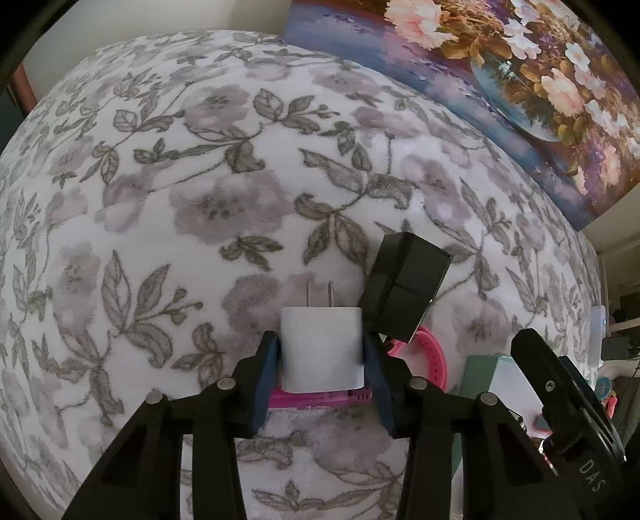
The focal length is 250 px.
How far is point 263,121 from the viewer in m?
0.170

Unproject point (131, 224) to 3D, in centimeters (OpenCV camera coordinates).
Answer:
(-12.7, -3.4, 12.9)

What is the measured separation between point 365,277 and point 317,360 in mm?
66

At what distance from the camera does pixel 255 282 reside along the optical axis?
0.140 m

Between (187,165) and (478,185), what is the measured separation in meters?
0.267

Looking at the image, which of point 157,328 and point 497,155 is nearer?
point 157,328

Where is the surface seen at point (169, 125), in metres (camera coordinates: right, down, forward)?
(-0.129, -0.128, 0.153)

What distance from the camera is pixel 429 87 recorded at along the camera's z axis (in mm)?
220

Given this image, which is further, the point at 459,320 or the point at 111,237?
the point at 459,320

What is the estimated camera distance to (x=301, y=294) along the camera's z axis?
0.144 meters

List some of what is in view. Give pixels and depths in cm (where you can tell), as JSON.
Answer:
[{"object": "pink band", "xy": [432, 352]}, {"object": "white plug charger", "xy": [322, 352], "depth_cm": 11.2}, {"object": "floral blanket", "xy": [200, 200], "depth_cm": 14.3}, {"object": "painting", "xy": [520, 80]}, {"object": "pink bar", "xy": [316, 398], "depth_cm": 11.5}, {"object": "black adapter", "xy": [404, 290], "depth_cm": 11.7}]

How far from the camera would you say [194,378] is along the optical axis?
120 mm

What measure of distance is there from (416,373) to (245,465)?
0.125 meters

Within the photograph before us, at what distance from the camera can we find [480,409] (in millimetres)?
57

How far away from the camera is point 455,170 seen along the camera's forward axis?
0.200m

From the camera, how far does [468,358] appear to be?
0.156 meters

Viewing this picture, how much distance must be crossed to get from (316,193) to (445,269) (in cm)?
9.7

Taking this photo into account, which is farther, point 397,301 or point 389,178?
point 389,178
